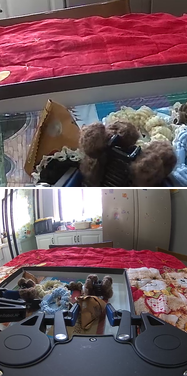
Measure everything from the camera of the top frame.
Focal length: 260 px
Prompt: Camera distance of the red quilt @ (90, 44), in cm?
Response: Somewhere near 39.7 cm.

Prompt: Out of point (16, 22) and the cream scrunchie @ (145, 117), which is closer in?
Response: That's the cream scrunchie @ (145, 117).

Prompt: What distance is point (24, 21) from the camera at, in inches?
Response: I'd say 25.5 in.

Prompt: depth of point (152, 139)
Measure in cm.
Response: 18.9 cm.

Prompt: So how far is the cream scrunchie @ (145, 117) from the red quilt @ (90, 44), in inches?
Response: Roughly 8.5 in.

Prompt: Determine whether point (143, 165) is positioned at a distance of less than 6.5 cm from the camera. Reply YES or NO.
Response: NO

